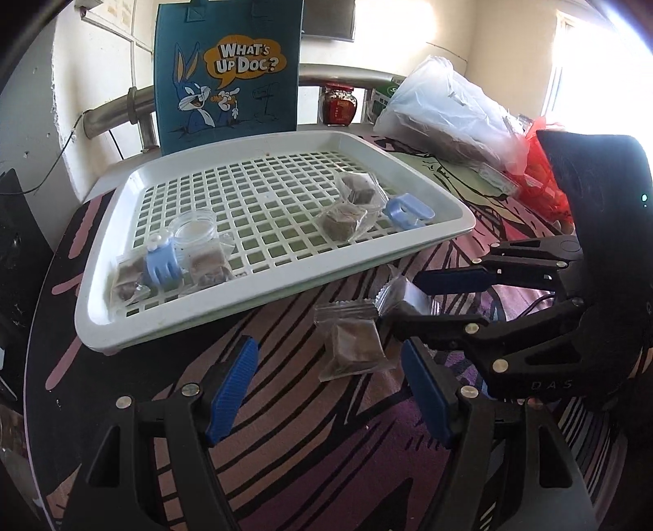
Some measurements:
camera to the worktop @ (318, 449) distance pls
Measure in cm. 10.0 centimetres
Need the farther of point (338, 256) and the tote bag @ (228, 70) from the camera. the tote bag @ (228, 70)
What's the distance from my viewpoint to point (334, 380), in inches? 5.0 inches
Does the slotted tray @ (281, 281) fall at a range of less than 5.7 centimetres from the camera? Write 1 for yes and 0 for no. 0
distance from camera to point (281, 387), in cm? 12.2 centimetres
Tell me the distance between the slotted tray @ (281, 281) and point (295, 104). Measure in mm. 409 millimetres
